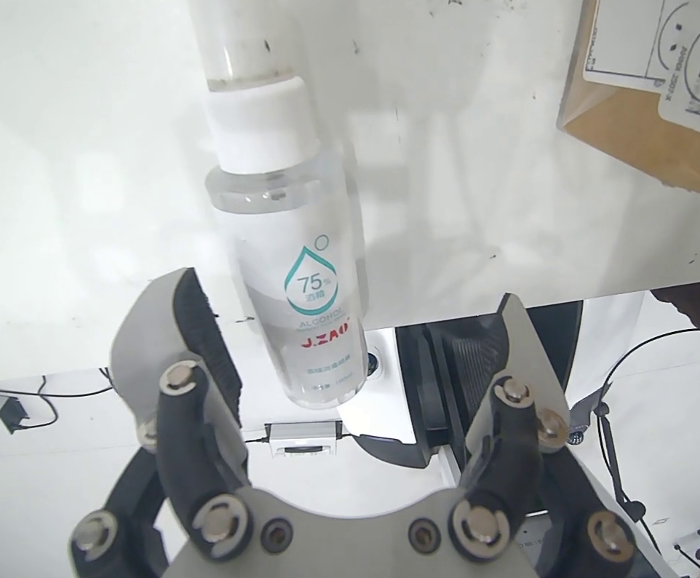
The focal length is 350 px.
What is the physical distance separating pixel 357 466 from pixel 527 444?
1.560 meters

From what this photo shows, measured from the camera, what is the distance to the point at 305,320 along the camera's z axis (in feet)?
0.362

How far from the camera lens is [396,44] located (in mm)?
99

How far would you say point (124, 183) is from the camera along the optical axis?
11.9 cm

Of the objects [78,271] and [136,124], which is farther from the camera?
[78,271]

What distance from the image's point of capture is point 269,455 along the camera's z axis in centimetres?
134.4

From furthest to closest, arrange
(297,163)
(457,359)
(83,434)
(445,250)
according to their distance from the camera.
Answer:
1. (83,434)
2. (457,359)
3. (445,250)
4. (297,163)

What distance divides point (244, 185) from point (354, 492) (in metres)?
1.784

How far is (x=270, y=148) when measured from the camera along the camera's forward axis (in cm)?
8.5

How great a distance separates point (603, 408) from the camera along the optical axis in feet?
4.393

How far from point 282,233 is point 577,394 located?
2.587 ft

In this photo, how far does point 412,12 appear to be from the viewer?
0.094 meters

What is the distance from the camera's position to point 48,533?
1657 millimetres

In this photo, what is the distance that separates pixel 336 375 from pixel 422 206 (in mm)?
71

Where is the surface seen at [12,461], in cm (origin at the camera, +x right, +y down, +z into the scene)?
(-135.3, 68.9, 130.7)

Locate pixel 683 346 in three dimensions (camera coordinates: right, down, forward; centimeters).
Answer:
(123.4, 21.4, 120.2)

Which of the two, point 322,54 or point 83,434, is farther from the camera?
point 83,434

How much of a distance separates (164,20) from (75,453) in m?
1.720

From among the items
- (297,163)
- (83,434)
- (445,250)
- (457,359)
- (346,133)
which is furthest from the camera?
(83,434)

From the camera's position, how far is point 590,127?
97mm

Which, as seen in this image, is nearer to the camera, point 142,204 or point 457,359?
point 142,204

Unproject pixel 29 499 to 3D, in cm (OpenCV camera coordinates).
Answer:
(-145.9, 95.6, 147.6)

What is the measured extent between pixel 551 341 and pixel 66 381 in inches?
52.90
